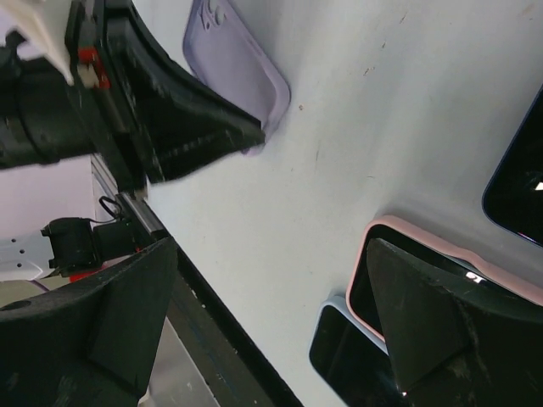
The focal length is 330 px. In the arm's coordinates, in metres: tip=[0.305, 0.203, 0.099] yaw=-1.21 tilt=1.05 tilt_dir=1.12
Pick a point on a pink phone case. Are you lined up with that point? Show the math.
Pink phone case: at (490, 271)
Going straight down, the gripper lands at: (379, 214)
Offset right in the picture ≈ 0.065 m
Offset up in the picture ≈ -0.014 m
Picture right, in the arm's axes = (cos(yaw), sin(yaw)) = (cos(-1.21), sin(-1.21)) = (0.353, -0.936)
Picture up, in the arm's axes = (-sin(yaw), cos(yaw)) = (0.936, 0.353)
Move = offset right × picture right + offset up × picture up = 0.065 × (0.353, -0.936) + (-0.014) × (0.936, 0.353) = (0.010, -0.066) m
New position = tip + move = (0.305, 0.203) + (0.010, -0.066) = (0.315, 0.137) m
Length of the move = √(0.010² + (-0.066)²) = 0.067 m
Lined up (within 0.02 m)? 0.067 ≥ 0.02, so no
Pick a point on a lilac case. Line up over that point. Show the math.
Lilac case: at (225, 57)
Going straight down, the gripper lands at: (379, 214)
Offset right in the picture ≈ -0.162 m
Offset up in the picture ≈ 0.117 m
Picture right, in the arm's axes = (cos(yaw), sin(yaw)) = (cos(-1.21), sin(-1.21)) = (0.353, -0.936)
Picture up, in the arm's axes = (-sin(yaw), cos(yaw)) = (0.936, 0.353)
Move = offset right × picture right + offset up × picture up = -0.162 × (0.353, -0.936) + 0.117 × (0.936, 0.353) = (0.052, 0.193) m
New position = tip + move = (0.305, 0.203) + (0.052, 0.193) = (0.357, 0.396) m
Length of the move = √(0.052² + 0.193²) = 0.200 m
Already lined up (within 0.02 m)? 0.200 ≥ 0.02, so no
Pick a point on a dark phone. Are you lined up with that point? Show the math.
Dark phone: at (355, 368)
Going straight down, the gripper lands at: (379, 214)
Offset right in the picture ≈ -0.007 m
Offset up in the picture ≈ -0.109 m
Picture right, in the arm's axes = (cos(yaw), sin(yaw)) = (cos(-1.21), sin(-1.21)) = (0.353, -0.936)
Picture up, in the arm's axes = (-sin(yaw), cos(yaw)) = (0.936, 0.353)
Move = offset right × picture right + offset up × picture up = -0.007 × (0.353, -0.936) + (-0.109) × (0.936, 0.353) = (-0.104, -0.032) m
New position = tip + move = (0.305, 0.203) + (-0.104, -0.032) = (0.201, 0.171) m
Length of the move = √((-0.104)² + (-0.032)²) = 0.109 m
Lined up (within 0.02 m)? 0.109 ≥ 0.02, so no
